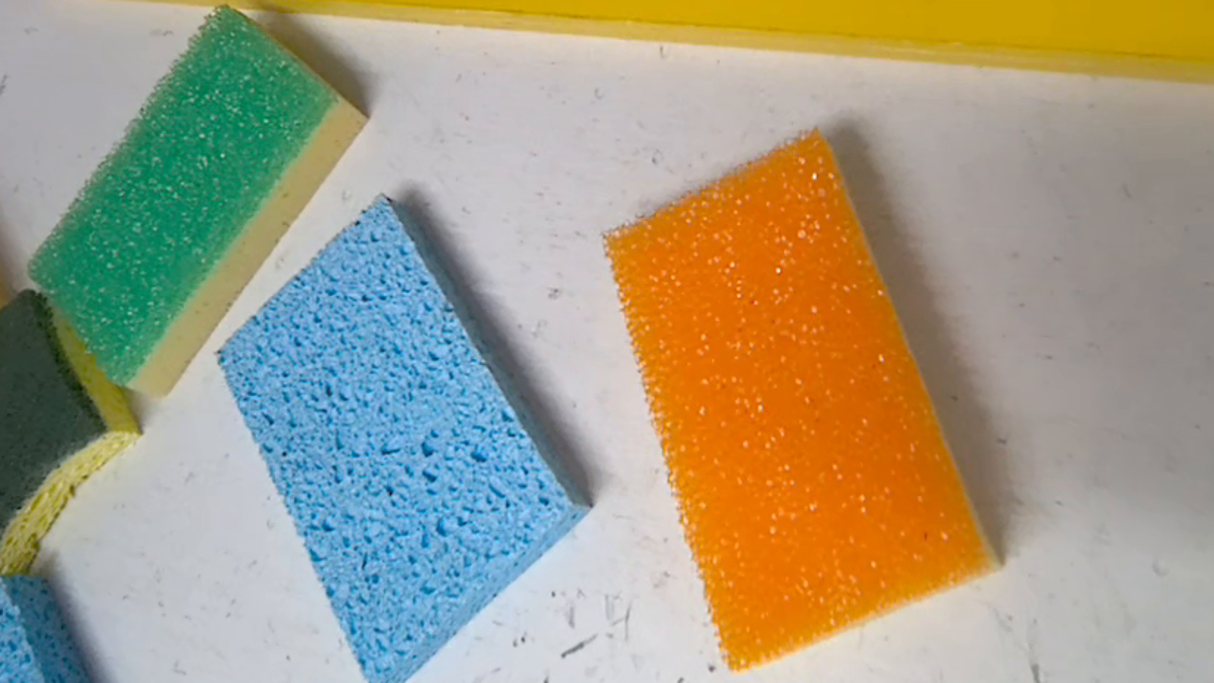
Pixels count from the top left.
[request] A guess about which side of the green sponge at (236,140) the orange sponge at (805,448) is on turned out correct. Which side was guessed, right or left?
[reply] right
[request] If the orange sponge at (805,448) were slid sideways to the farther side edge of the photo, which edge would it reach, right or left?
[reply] left
